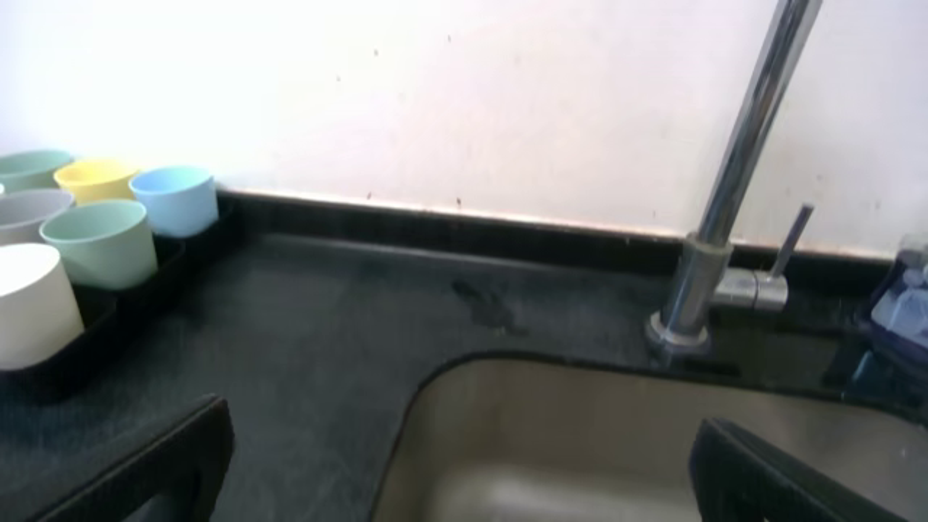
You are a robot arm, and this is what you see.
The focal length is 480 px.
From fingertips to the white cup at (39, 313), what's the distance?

Measured at the fingertips, my distance to the white cup at (39, 313) is 37.9 cm.

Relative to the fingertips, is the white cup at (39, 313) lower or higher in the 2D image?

The white cup at (39, 313) is higher in the 2D image.

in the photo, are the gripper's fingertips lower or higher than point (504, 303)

In the photo, the gripper's fingertips appear lower than point (504, 303).

